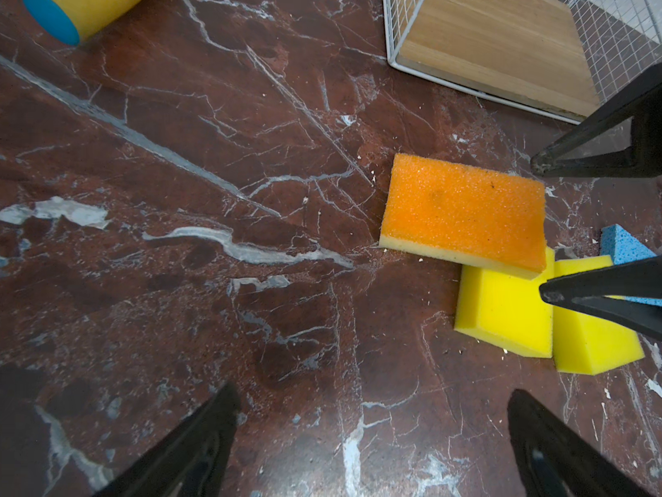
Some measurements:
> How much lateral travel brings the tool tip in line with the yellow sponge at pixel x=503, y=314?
Right: 9.9 cm.
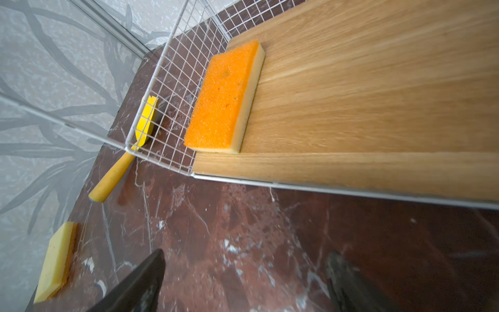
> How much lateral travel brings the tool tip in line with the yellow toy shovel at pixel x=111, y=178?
Left: 22.7 cm.
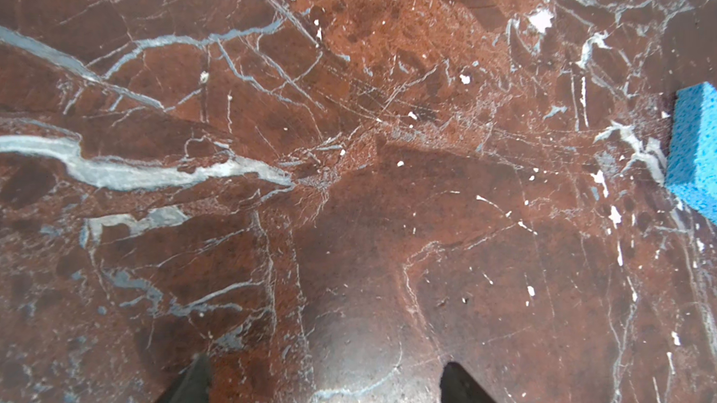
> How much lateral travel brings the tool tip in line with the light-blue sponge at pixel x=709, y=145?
Right: 25.8 cm.
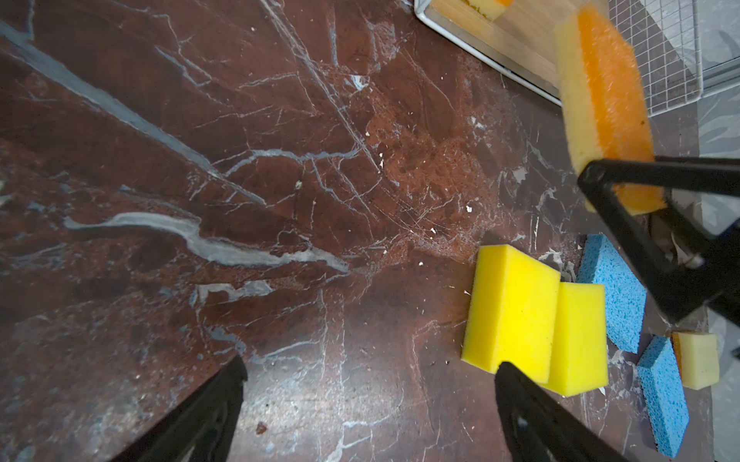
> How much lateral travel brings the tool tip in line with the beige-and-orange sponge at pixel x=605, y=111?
Right: 13.9 cm.
